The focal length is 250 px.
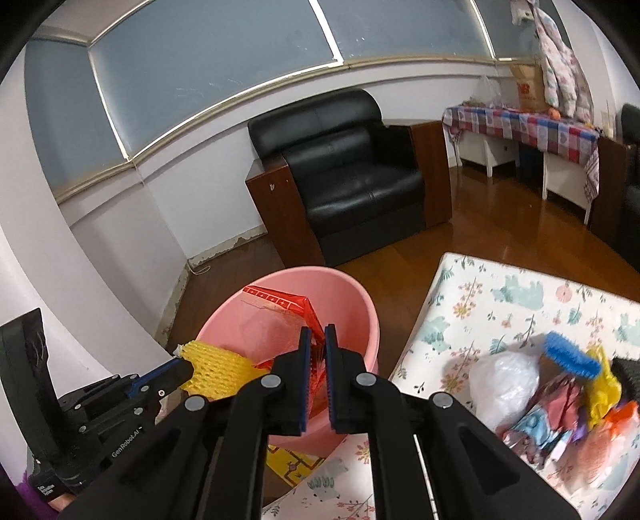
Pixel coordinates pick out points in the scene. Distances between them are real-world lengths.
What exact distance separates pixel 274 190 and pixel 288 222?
15.0cm

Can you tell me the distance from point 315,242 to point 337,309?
0.776 m

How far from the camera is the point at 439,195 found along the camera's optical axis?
1054 millimetres

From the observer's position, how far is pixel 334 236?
1.077 m

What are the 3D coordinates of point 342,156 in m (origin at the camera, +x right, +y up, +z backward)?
(0.135, 0.651, -1.282)

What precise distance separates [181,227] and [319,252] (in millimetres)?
1178

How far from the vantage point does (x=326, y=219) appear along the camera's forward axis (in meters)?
0.997

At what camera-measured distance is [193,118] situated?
3.982ft

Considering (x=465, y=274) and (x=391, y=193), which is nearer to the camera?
(x=465, y=274)

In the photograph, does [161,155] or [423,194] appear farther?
[161,155]

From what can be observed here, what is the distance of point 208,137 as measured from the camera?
1.307 meters

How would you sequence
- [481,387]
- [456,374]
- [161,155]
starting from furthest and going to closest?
[161,155], [456,374], [481,387]

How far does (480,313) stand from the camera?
219mm

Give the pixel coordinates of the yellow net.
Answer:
[212,364]

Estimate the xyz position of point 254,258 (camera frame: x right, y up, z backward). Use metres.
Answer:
(-0.412, 0.086, -1.559)

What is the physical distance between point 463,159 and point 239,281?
79.30 inches

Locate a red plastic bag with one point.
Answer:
[280, 307]

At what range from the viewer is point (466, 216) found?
1.177m

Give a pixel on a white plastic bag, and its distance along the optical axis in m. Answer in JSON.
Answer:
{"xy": [504, 379], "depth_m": 0.122}

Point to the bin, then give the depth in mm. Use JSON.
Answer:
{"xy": [359, 316], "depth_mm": 258}

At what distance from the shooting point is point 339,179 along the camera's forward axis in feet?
3.725
